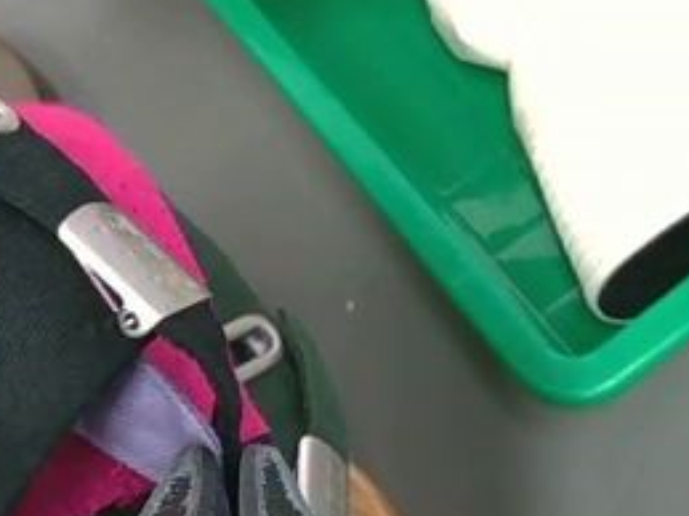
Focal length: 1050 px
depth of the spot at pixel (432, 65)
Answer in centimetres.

37.7 cm

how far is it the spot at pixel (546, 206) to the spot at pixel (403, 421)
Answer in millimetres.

84 mm

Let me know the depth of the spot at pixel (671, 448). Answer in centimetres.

31.3 cm

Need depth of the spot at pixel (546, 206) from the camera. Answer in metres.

0.347 m

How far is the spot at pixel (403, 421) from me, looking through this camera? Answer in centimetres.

33.9 cm

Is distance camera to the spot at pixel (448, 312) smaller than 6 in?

no

